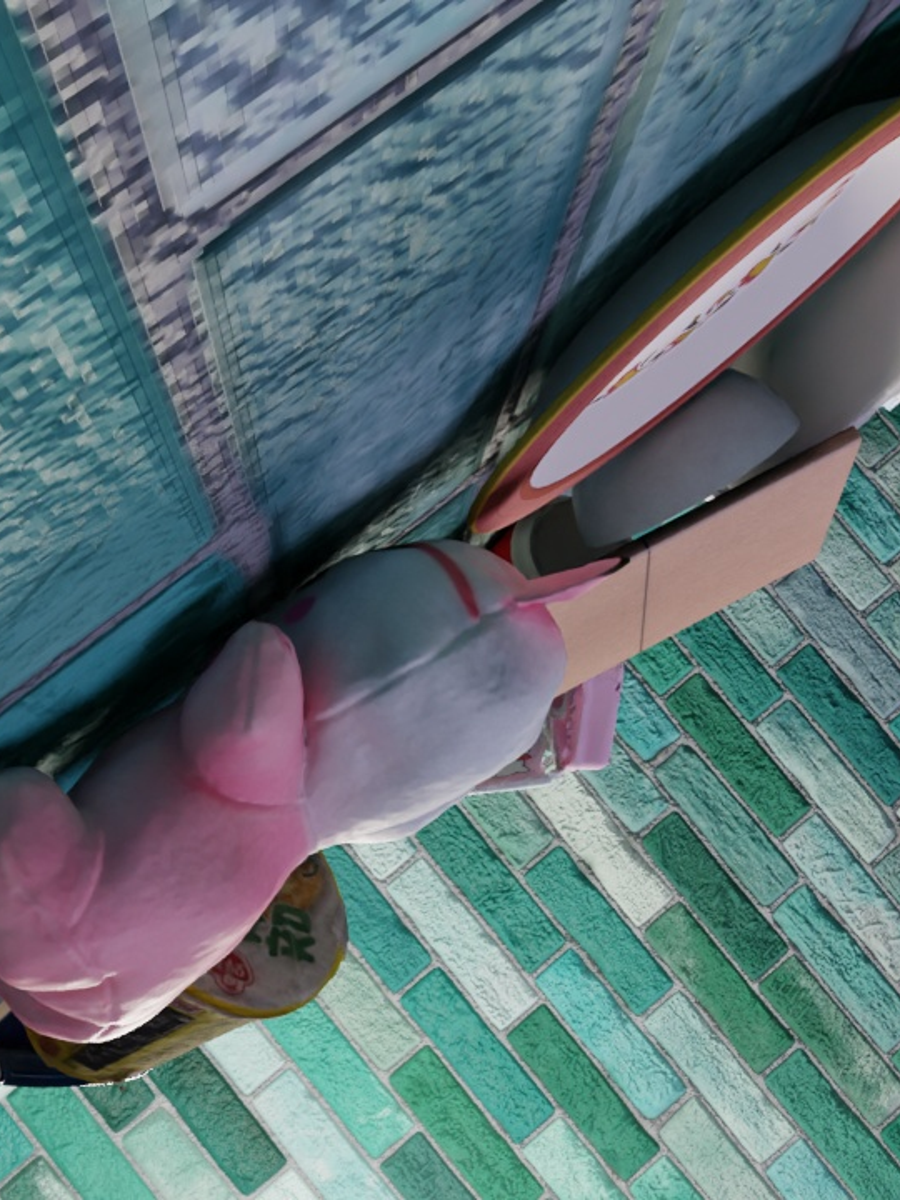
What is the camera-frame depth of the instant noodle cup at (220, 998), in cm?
59.3
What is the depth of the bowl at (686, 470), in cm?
65.3
